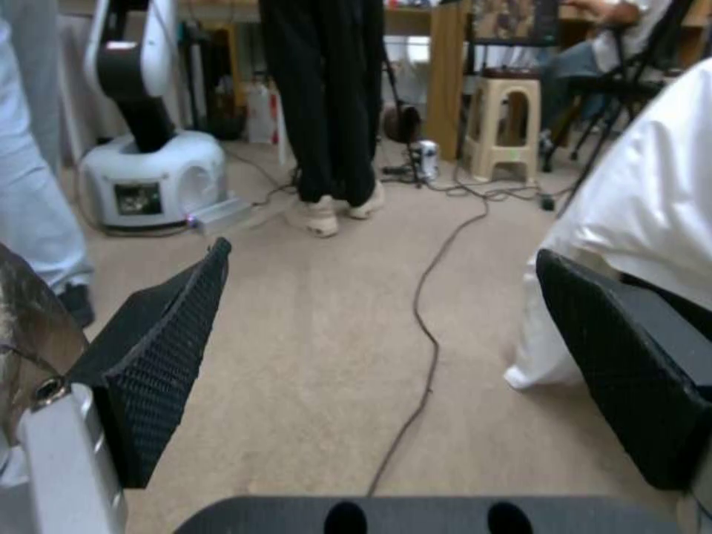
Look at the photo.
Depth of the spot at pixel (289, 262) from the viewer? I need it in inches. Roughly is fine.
49

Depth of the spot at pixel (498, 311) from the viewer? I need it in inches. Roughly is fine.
41

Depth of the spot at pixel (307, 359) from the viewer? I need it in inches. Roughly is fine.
34

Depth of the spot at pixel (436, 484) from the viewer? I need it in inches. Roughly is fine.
25

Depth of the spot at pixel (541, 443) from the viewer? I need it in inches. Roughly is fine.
27

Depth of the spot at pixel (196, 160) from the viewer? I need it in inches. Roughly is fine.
57

